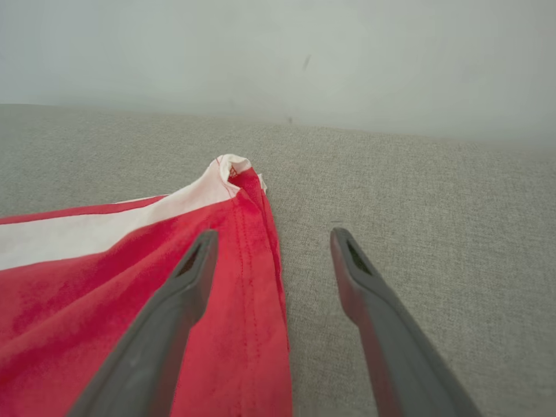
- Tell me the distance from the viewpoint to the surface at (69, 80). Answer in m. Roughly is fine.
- about 0.50 metres
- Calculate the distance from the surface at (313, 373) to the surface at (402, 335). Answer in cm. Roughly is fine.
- about 7 centimetres
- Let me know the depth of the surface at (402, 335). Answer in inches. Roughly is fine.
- about 3 inches
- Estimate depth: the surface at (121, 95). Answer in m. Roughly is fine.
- about 0.49 metres
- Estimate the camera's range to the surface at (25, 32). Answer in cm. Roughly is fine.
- about 46 centimetres
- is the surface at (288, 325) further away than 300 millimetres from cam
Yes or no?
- no
